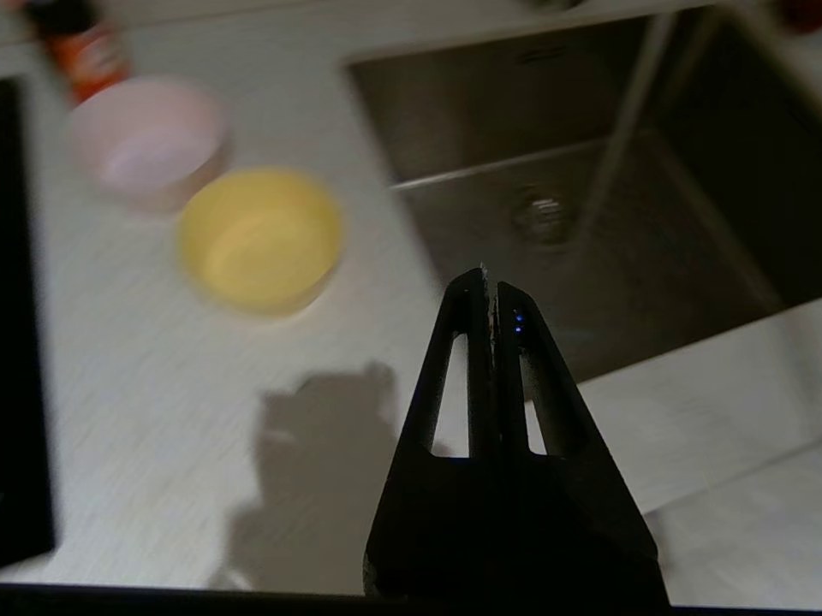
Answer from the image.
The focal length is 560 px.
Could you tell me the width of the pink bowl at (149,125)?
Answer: around 4.9 inches
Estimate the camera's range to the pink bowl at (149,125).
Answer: around 20.4 inches
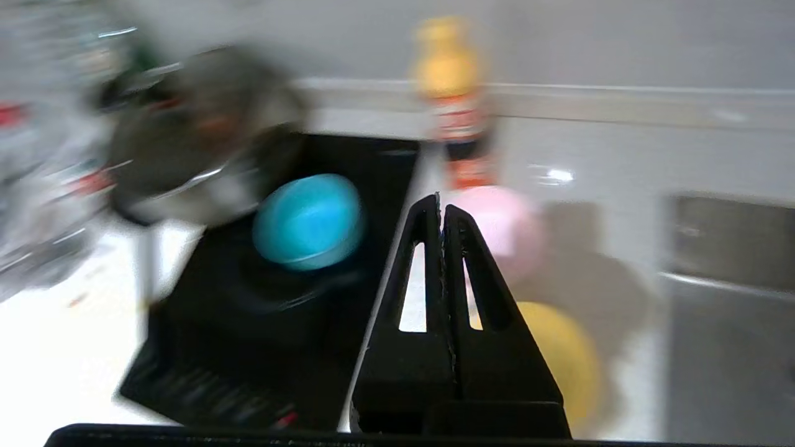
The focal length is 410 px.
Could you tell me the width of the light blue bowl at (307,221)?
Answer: around 6.0 inches
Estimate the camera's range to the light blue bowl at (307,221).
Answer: around 20.9 inches
